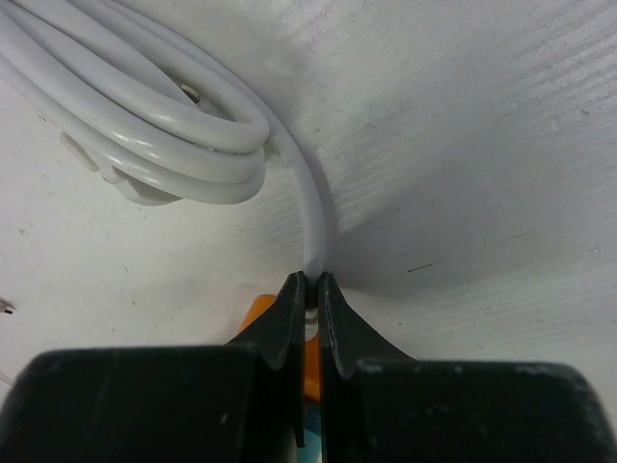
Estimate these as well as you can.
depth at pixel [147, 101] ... 8.4 cm
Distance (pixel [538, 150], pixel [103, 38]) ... 11.3 cm
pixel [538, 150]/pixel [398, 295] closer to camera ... pixel [538, 150]
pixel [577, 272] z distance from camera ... 11.6 cm
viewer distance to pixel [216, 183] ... 9.6 cm
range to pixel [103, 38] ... 9.0 cm
